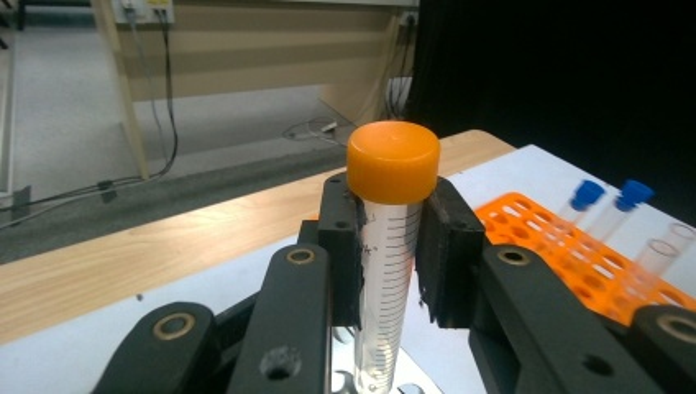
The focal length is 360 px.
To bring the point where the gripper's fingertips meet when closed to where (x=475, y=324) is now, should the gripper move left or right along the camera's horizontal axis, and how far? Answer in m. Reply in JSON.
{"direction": "right", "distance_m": 0.018}

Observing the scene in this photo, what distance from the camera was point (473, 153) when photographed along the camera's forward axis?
58.2 centimetres

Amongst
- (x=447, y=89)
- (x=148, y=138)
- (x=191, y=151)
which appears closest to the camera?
(x=447, y=89)

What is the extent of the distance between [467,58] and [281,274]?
1.497 m

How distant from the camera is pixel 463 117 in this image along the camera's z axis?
1.474 m

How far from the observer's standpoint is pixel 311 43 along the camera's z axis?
1.564m

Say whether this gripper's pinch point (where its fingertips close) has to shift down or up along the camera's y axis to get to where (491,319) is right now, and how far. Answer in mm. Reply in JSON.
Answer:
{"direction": "down", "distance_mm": 23}

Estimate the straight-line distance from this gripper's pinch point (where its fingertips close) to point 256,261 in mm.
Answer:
230

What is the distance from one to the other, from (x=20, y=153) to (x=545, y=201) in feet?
6.453

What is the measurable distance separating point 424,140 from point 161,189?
1.553 metres

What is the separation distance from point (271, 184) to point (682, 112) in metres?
1.347

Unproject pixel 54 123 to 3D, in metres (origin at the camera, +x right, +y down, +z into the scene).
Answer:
(-1.436, -0.359, 1.733)

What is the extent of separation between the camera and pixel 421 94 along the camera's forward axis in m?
1.465

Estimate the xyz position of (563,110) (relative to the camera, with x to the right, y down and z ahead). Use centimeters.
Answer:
(68.1, -27.2, 111.6)

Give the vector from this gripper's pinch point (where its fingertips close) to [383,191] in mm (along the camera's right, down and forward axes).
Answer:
(-1, -3, -25)

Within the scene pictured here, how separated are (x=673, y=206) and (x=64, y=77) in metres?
2.976

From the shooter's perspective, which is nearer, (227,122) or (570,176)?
(570,176)

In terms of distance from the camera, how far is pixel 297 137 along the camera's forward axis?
6.356ft

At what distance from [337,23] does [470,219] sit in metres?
1.683

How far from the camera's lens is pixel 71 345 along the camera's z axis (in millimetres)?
239

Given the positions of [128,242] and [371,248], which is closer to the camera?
[371,248]

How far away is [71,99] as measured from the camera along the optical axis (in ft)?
6.431

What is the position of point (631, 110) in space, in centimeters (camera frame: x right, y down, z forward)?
(77.0, -23.4, 95.9)

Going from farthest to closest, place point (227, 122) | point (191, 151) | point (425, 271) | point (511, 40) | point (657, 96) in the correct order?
point (227, 122) > point (191, 151) > point (511, 40) > point (657, 96) > point (425, 271)

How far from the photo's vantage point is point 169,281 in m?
0.311

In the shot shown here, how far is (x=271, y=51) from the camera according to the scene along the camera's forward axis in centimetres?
148.5

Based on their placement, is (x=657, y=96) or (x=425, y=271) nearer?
(x=425, y=271)
